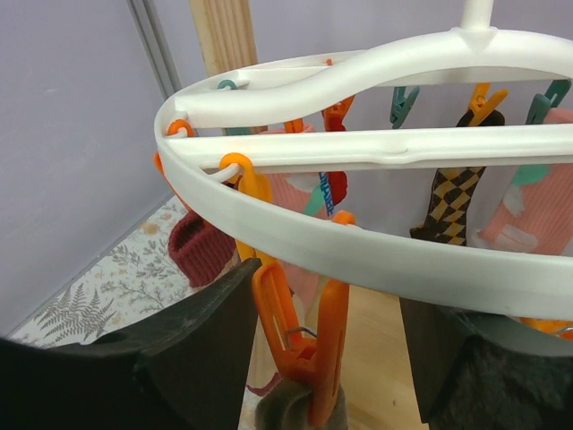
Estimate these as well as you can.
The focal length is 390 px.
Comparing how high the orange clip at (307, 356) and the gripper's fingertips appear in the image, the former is lower.
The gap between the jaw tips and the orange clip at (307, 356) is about 1.5 in.
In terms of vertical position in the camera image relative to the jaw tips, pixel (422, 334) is further down.
